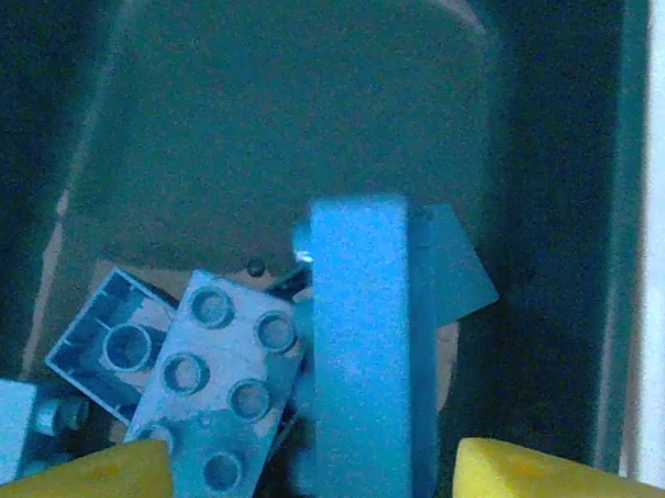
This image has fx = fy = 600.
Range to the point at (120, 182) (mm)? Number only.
186
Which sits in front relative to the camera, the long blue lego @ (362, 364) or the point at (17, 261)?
long blue lego @ (362, 364)
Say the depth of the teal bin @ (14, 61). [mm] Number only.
162
